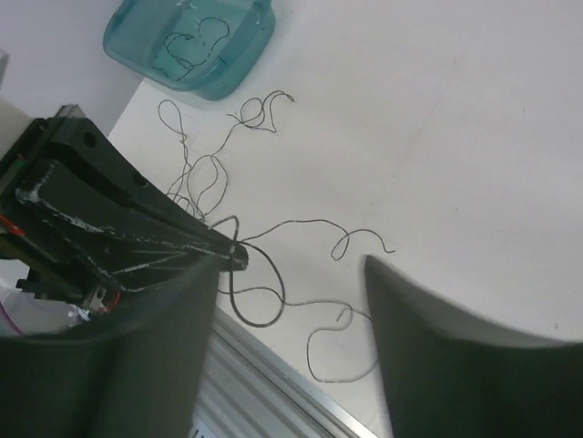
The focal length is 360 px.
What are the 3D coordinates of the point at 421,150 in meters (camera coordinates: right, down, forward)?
(0.162, -0.090, 0.447)

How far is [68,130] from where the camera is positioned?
16.3cm

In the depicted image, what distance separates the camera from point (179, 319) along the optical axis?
97mm

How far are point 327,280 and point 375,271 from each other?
32.1cm

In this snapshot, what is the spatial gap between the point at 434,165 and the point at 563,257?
165 mm

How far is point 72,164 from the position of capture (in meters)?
0.164

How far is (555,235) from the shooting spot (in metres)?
0.361

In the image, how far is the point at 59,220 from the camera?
0.159 metres

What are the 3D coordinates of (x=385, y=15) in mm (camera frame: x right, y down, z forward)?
(139, -309, 531)

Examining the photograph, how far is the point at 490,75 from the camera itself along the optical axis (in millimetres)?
438

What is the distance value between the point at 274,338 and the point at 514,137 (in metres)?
0.376

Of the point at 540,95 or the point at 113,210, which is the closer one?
the point at 113,210

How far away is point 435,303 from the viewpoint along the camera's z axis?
0.091 meters

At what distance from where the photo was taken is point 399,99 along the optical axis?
480 millimetres

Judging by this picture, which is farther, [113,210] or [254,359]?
[254,359]

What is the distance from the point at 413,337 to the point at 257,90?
1.874 ft

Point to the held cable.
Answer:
(273, 301)

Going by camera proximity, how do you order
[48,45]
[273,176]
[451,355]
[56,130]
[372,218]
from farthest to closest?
[48,45] → [273,176] → [372,218] → [56,130] → [451,355]
